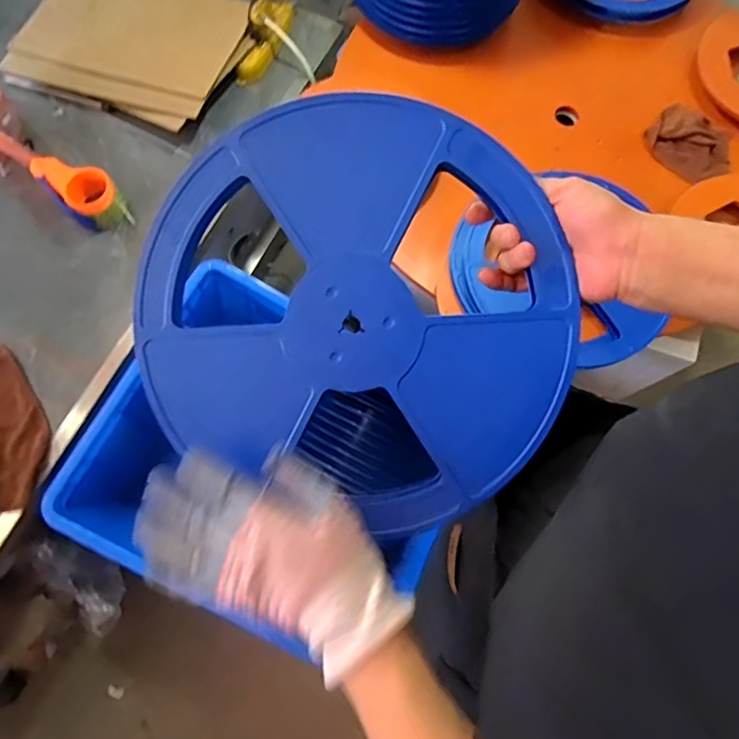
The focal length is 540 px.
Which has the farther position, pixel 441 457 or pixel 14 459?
pixel 14 459

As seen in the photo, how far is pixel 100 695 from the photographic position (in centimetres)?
116.2

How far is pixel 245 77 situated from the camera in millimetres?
1070

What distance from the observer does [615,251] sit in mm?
360

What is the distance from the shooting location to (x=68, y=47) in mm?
1047

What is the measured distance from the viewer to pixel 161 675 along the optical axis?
1205 mm

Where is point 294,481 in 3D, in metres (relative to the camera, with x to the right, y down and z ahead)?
(-0.050, 0.075, 0.360)

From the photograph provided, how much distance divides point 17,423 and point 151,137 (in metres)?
0.563

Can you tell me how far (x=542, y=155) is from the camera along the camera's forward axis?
102.0cm

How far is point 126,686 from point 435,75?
1398 mm

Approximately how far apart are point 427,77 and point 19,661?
4.496 ft

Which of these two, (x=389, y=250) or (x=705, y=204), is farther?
(x=705, y=204)

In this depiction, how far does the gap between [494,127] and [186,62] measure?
58.8 cm

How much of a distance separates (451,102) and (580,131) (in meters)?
0.244

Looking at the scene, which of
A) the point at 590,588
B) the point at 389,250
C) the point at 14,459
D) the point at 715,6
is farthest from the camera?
the point at 715,6

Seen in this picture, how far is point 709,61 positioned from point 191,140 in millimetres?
957

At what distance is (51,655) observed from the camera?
1.156 meters

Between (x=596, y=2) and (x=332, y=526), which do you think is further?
(x=596, y=2)

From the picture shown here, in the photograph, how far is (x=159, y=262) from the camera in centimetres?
41.2

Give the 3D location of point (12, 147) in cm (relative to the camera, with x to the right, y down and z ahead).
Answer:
(-62.1, -38.6, 94.7)

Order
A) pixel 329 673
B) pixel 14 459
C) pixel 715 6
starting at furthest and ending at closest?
pixel 715 6 → pixel 14 459 → pixel 329 673

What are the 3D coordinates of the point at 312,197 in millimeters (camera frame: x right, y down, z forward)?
(-42, -125, 397)

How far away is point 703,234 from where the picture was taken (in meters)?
0.350
